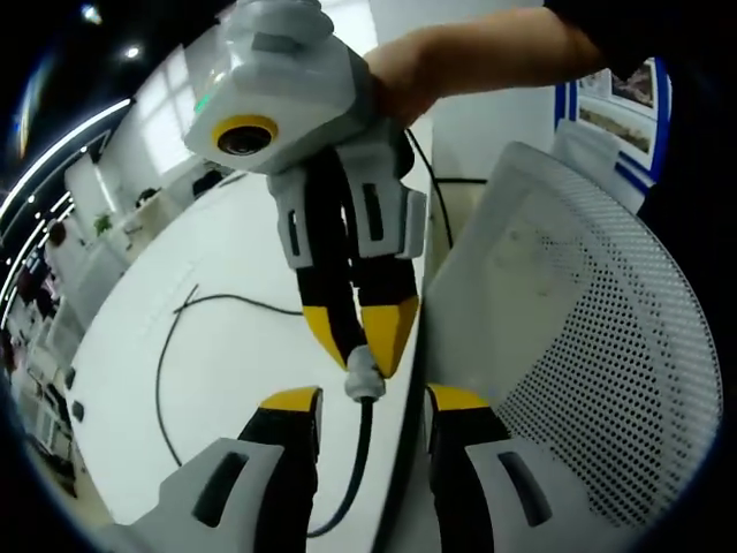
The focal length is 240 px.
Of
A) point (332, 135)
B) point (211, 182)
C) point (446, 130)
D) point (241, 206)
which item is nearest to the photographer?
point (332, 135)

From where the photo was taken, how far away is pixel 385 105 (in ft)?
0.34

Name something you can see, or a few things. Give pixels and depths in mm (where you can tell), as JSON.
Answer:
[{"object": "white mesh chair", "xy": [576, 347]}, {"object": "gland", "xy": [364, 376], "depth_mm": 116}, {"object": "cable", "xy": [362, 456]}]

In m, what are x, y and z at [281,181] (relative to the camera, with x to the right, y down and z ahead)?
(-0.052, -0.056, 0.125)

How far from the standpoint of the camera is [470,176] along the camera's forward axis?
6.273ft

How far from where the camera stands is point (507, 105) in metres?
1.39

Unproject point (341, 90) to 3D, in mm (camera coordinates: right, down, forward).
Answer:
(-11, -66, 67)

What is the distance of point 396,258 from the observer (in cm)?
10.0

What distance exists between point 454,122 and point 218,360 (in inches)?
84.91

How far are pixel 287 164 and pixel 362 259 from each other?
66 mm

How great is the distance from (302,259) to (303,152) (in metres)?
0.06

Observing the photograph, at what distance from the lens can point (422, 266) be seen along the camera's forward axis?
376mm

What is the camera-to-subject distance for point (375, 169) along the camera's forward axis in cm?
9.5

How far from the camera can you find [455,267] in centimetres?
27.3

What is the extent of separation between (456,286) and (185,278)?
1.968 ft

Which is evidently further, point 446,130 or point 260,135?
point 446,130

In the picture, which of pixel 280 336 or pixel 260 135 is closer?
pixel 260 135

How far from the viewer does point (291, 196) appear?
4.90 inches
